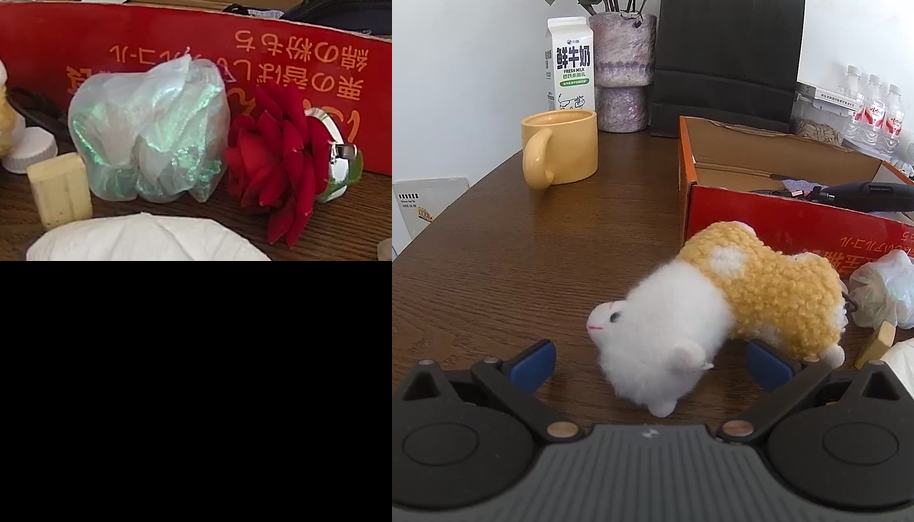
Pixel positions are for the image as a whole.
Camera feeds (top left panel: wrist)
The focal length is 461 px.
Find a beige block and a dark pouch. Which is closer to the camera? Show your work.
Beige block: pixel (60, 191), depth ≈ 17.1 cm
Dark pouch: pixel (369, 6), depth ≈ 21.9 cm
Depths: 17.1 < 21.9
Closer: beige block
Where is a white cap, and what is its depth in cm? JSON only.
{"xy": [32, 148], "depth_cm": 21.5}
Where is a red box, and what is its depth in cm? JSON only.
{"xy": [252, 71], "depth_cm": 20.3}
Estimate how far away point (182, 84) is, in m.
0.167
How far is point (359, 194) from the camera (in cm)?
20.4
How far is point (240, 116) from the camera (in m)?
0.170
